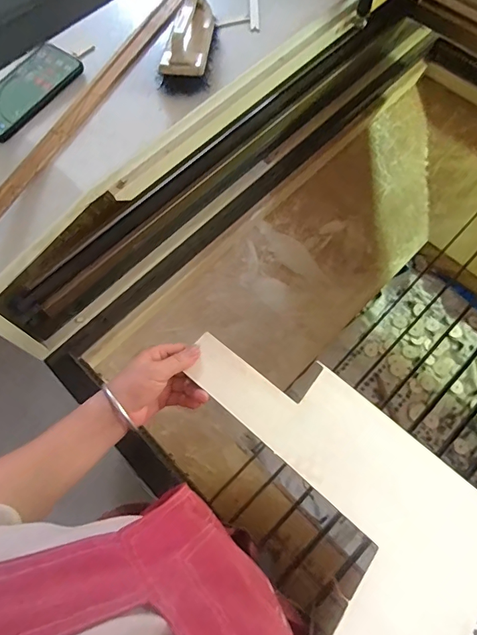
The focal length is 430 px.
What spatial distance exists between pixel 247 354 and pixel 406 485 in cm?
42.6

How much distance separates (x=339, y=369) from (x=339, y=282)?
213mm

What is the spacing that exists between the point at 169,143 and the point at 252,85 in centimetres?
16.1

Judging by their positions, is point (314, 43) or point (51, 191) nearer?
point (51, 191)

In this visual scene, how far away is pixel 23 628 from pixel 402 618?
1.343ft

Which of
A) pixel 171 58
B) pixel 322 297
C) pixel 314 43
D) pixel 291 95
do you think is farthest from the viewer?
pixel 322 297

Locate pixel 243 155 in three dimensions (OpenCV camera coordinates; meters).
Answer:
(0.009, -0.309, 0.795)

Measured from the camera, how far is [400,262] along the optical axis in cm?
104.1

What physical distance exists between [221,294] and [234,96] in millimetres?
393

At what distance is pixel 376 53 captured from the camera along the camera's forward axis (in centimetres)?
90.6

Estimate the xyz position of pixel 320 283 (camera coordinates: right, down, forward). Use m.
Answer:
(0.184, -0.078, 0.966)

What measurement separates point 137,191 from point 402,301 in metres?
0.761

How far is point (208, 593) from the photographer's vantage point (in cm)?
29.4

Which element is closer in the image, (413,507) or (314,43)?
(413,507)

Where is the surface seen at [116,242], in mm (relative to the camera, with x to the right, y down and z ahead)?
(-205, -126, 697)

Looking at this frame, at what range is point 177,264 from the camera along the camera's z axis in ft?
2.668

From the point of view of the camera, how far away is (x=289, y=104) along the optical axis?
81.4cm

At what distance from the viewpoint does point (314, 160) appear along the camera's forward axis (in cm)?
92.7

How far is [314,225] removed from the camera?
95.8 centimetres

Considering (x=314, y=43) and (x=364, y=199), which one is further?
(x=364, y=199)

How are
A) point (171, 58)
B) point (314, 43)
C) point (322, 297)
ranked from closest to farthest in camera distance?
point (171, 58) < point (314, 43) < point (322, 297)

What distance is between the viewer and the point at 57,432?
1.543ft

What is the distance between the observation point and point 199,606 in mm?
283
